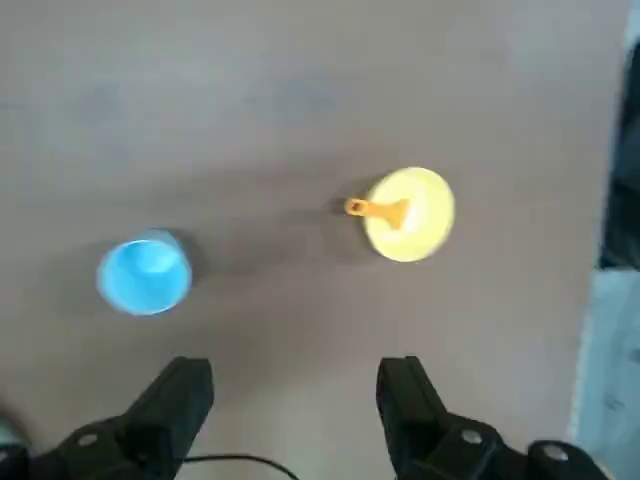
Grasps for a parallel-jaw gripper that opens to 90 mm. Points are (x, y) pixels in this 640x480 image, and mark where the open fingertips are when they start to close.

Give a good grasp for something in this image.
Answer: [[351, 244], [403, 201]]

